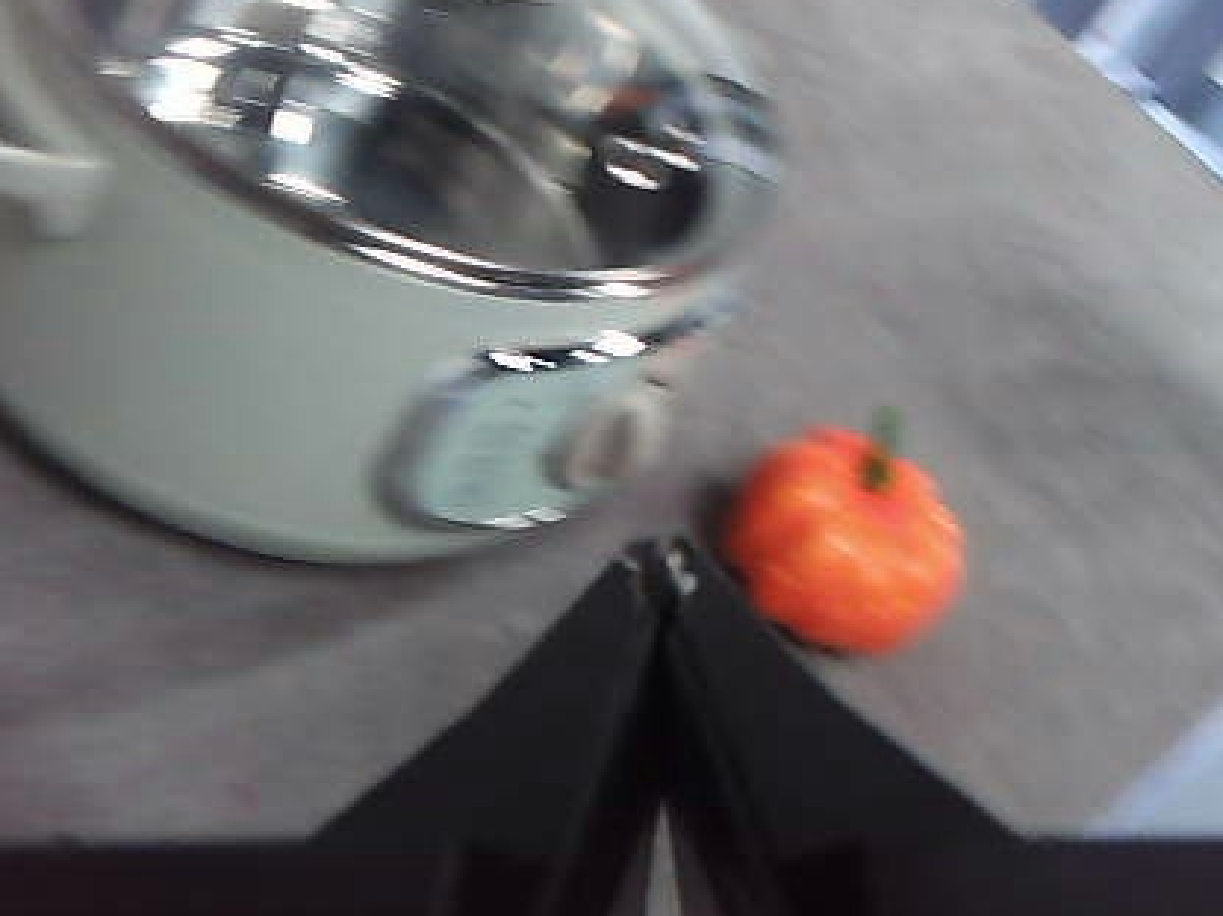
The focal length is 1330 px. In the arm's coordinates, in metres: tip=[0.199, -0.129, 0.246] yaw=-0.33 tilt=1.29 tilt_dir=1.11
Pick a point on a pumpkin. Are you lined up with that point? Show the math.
Pumpkin: pixel (847, 540)
Spot straight below the gripper: below the image
Offset right in the image ≈ 0.159 m
Offset up in the image ≈ 0.224 m
Image right, in the arm's axes = (cos(yaw), sin(yaw)) = (cos(-0.33), sin(-0.33)) = (0.946, -0.324)
Image up, in the arm's axes = (-sin(yaw), cos(yaw)) = (0.324, 0.946)
Move = offset right × image right + offset up × image up = 0.159 × (0.946, -0.324) + 0.224 × (0.324, 0.946) = (0.223, 0.160) m
New position = tip + move = (0.199, -0.129) + (0.223, 0.160) = (0.422, 0.031) m
Distance to move = √(0.223² + 0.160²) = 0.274 m
Lined up (within 0.02 m)? 0.274 ≥ 0.02, so no
